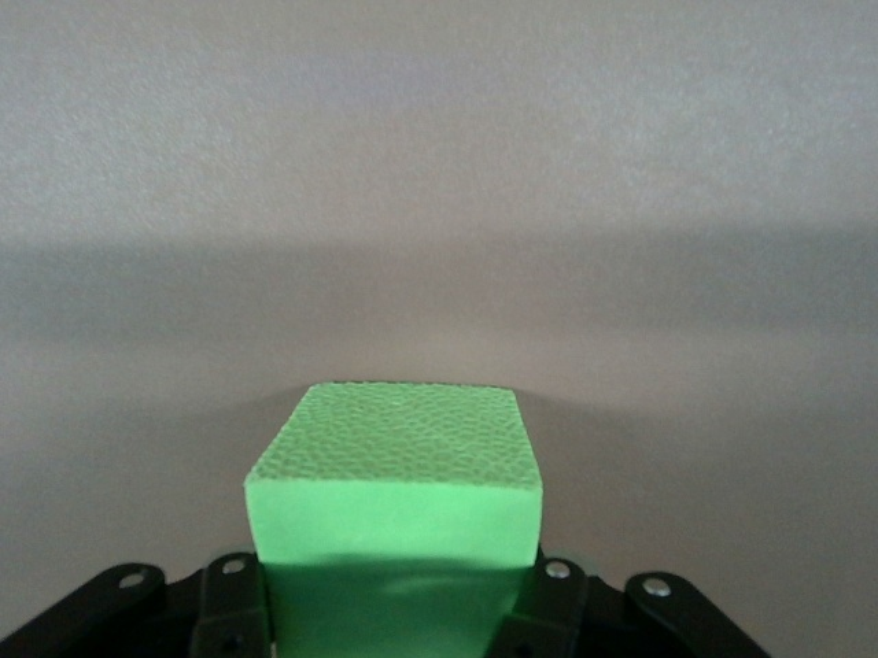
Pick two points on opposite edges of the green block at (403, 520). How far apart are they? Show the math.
Actual size ≈ 5.8 cm
Edges: (250, 520), (539, 520)
Apparent size = 539 - 250 = 289 px
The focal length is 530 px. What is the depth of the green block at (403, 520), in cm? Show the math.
Distance from the camera = focal length · actual size / apparent size = 530 · 5.8 / 289 = 10.6 cm
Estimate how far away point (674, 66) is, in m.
0.139
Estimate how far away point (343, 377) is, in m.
0.161
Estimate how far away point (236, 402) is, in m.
0.163
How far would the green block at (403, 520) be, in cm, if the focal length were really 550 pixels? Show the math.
Distance from the camera = focal length · actual size / apparent size = 550 · 5.8 / 289 = 11.0 cm
